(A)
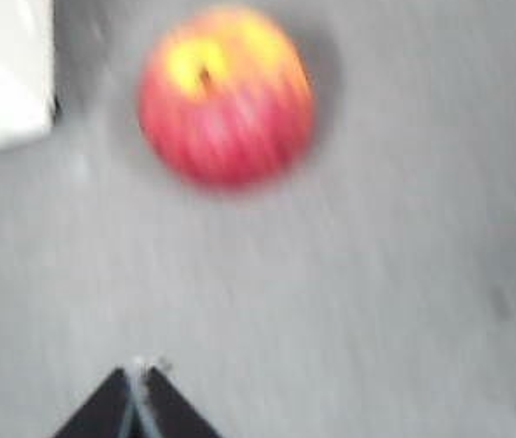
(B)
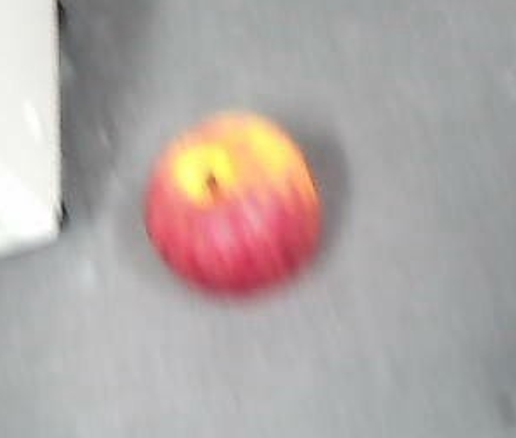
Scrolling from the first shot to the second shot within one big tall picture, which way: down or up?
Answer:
up
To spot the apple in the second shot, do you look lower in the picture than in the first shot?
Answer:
yes
